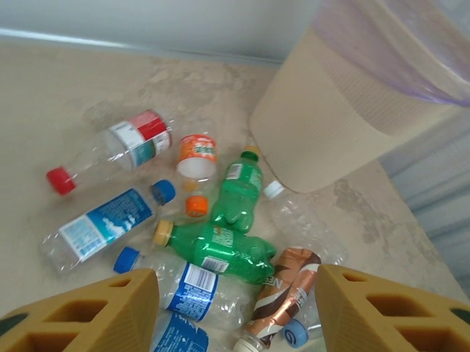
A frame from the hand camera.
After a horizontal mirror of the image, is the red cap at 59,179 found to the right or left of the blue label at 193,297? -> right
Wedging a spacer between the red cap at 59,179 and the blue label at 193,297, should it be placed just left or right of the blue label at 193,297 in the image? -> left
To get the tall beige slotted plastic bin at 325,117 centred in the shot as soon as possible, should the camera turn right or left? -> right
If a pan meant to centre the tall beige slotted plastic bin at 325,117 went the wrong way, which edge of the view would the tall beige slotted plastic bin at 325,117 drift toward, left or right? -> right
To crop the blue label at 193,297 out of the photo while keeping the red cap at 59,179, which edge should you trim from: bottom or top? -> bottom
